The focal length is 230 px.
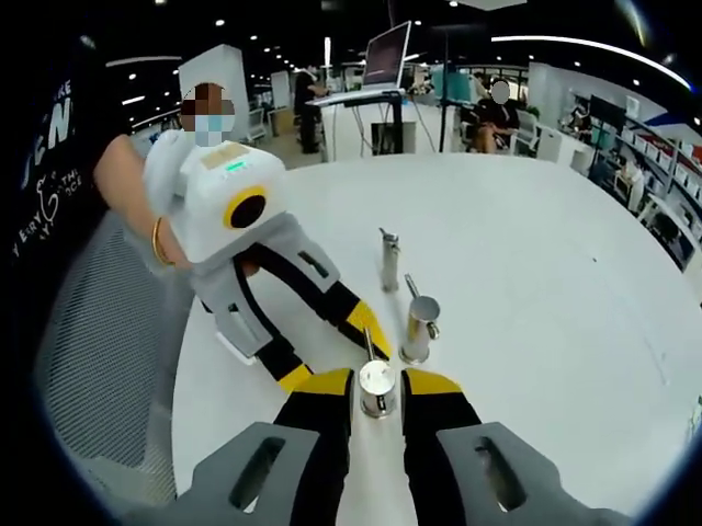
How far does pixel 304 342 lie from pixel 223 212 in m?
0.137

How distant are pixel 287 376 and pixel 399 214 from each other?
0.274m

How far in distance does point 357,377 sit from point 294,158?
353.9cm

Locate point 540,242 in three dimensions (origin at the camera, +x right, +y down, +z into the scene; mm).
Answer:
(260, -37, 276)

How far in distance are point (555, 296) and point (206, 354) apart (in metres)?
0.386

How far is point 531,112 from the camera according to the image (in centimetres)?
257.6

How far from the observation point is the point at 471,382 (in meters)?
0.156

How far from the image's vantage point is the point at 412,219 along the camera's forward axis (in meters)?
0.323

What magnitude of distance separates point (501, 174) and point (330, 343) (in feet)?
1.771

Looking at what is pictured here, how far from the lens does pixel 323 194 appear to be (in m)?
0.399

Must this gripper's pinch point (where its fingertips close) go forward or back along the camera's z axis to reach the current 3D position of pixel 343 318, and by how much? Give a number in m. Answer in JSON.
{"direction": "forward", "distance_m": 0.027}

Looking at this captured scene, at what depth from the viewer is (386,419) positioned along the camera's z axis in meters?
0.143

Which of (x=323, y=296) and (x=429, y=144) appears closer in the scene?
(x=323, y=296)

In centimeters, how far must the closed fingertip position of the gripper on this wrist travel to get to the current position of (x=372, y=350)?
2.8

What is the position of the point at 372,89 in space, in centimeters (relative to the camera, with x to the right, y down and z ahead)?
(2.3, -62.1, 63.6)

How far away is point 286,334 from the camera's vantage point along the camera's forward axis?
199mm

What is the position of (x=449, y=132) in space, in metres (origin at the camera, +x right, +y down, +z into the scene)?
(0.748, -1.219, 1.739)

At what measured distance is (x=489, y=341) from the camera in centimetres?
18.0

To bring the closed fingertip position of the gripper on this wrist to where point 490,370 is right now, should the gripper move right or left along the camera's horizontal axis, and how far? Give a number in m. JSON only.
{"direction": "right", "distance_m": 0.100}

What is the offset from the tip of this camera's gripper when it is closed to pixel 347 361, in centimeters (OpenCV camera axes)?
(-1.9, 1.5, 5.4)

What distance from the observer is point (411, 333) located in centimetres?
14.8

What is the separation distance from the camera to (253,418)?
141 millimetres

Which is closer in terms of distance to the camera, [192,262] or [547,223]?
[192,262]

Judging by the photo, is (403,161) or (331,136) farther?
(331,136)

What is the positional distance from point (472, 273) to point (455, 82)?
176.9 centimetres

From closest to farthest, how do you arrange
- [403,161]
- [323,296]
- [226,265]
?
[226,265] < [323,296] < [403,161]

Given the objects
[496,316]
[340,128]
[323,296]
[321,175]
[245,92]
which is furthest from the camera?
[245,92]
